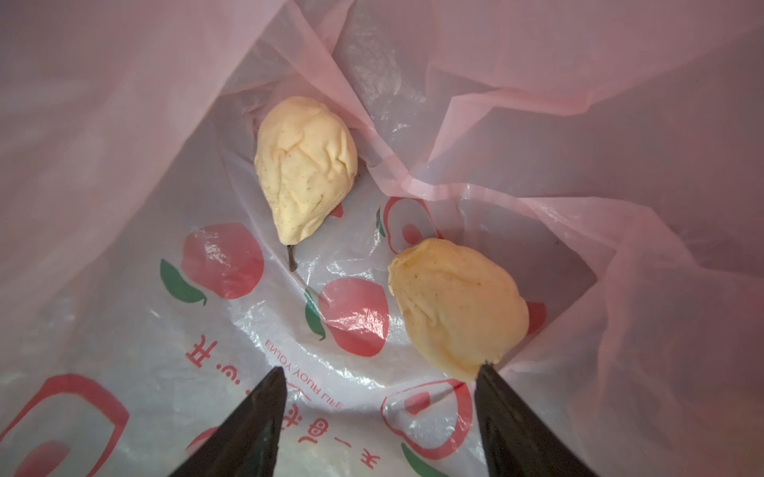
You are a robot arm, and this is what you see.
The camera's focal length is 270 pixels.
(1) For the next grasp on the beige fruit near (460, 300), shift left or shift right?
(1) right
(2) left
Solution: 1
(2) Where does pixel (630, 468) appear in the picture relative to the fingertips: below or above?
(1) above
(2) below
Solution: 2
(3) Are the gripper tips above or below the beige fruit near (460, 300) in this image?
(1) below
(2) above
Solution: 1
